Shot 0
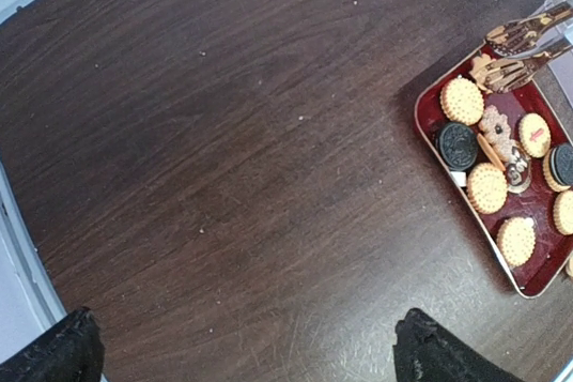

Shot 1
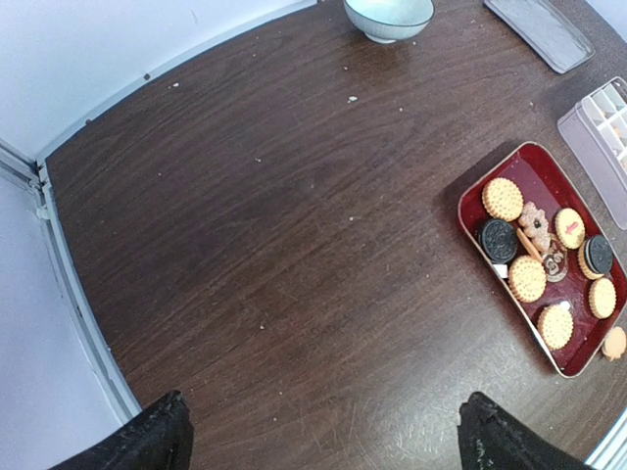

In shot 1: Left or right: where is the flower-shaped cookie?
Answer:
right
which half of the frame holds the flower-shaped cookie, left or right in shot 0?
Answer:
right
